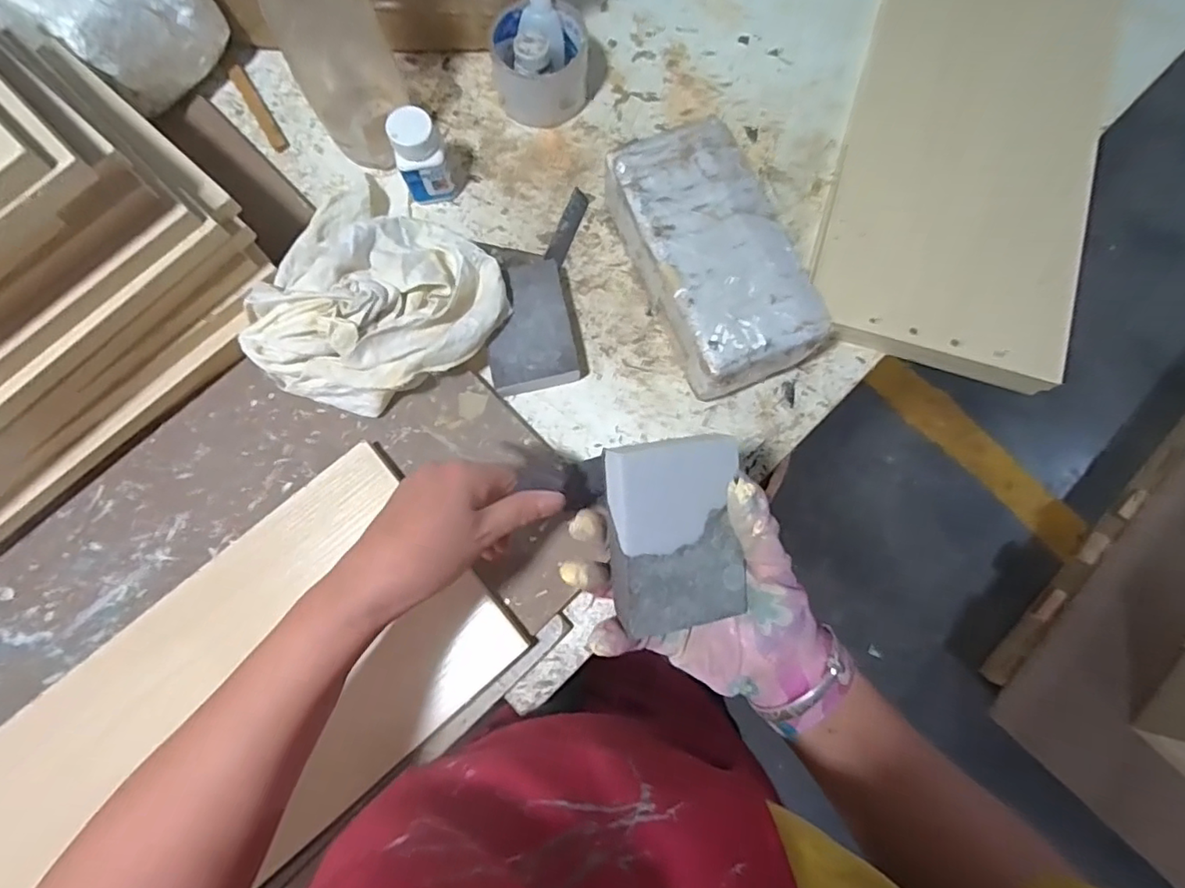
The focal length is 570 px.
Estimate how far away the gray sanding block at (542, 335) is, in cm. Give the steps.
Edge pixels: (536, 258), (536, 390)
True size ≈ 10.9 cm
Size in the image = 390 − 258 = 132 px
Depth = focal length × true size / size in the image = 570 × 10.9 / 132 = 47.1 cm
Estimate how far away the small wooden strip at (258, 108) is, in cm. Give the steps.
Edge pixels: (230, 64), (285, 151)
True size ≈ 9.4 cm
Size in the image = √((285 − 230)² + (151 − 64)²) = 103 px
Depth = focal length × true size / size in the image = 570 × 9.4 / 103 = 52.0 cm
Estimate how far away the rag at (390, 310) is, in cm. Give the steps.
Edge pixels: (437, 226), (296, 396)
True size ≈ 17.2 cm
Size in the image = √((437 − 296)² + (396 − 226)²) = 221 px
Depth = focal length × true size / size in the image = 570 × 17.2 / 221 = 44.4 cm
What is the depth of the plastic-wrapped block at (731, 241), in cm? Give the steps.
Edge pixels: (658, 133), (774, 375)
True size ≈ 21.6 cm
Size in the image = √((774 − 658)² + (375 − 133)²) = 268 px
Depth = focal length × true size / size in the image = 570 × 21.6 / 268 = 45.9 cm
